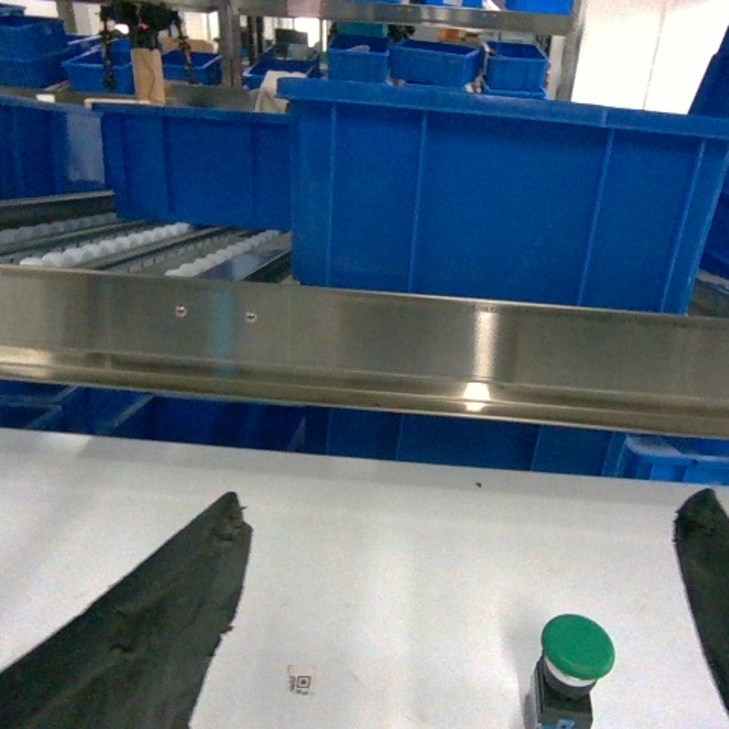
* **left or right the green button:** right
* **Tool tip up/down in camera frame to the green button:** down
* **the green button distance from lens:** 32 centimetres
